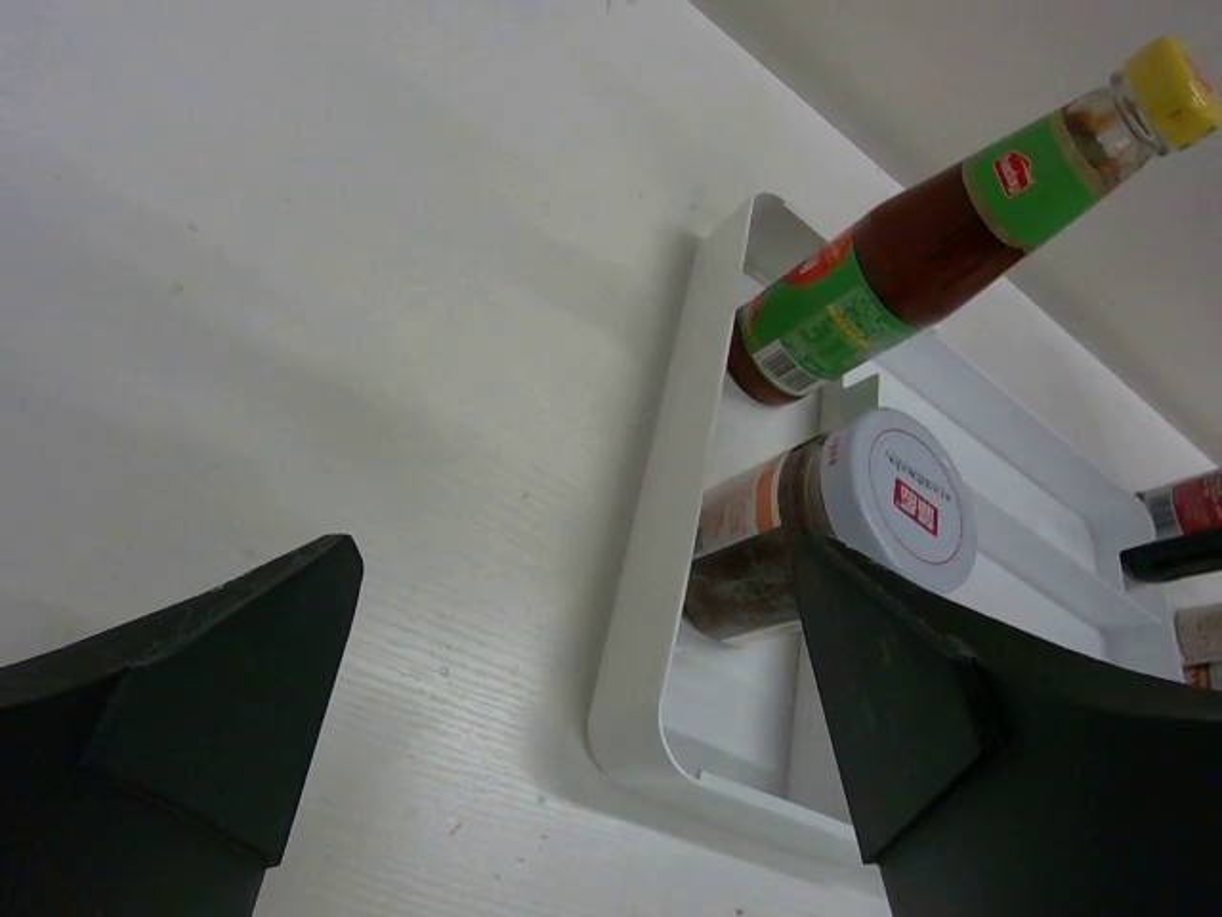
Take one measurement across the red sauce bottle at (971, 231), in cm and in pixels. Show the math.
Actual size: about 4.3 cm
Endpoints: (934, 177), (1001, 274)
Apparent size = sqrt((1001 - 934)^2 + (274 - 177)^2) = 118 px
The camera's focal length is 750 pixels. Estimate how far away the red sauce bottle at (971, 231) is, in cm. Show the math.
Depth = focal length * actual size / apparent size = 750 * 4.3 / 118 = 27.3 cm
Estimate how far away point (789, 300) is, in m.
0.318
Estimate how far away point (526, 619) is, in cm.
25.3
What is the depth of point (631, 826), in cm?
24.7
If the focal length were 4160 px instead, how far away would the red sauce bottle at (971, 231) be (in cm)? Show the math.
Depth = focal length * actual size / apparent size = 4160 * 4.3 / 118 = 151.6 cm
